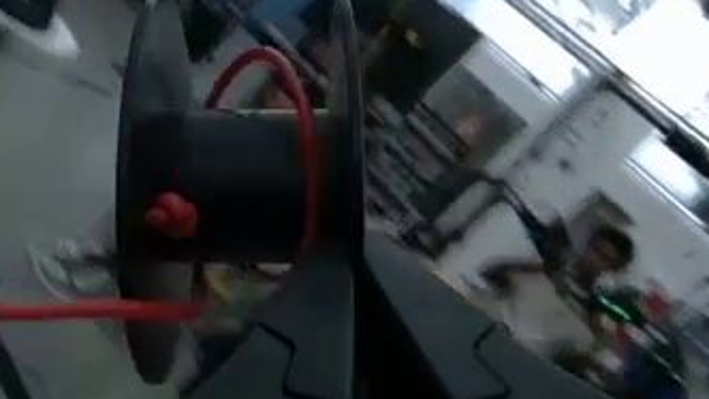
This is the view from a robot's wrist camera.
Find the depth of the black spool seen at (238, 176). Tell me briefly.
Maybe 12.2 cm.

Find the distance between point (169, 45) and the black spool seen at (238, 176). Tell me briefly.
They're about 3.1 cm apart.

How far from the camera would you say point (169, 45) is? Tell me briefly.
13.0 cm.

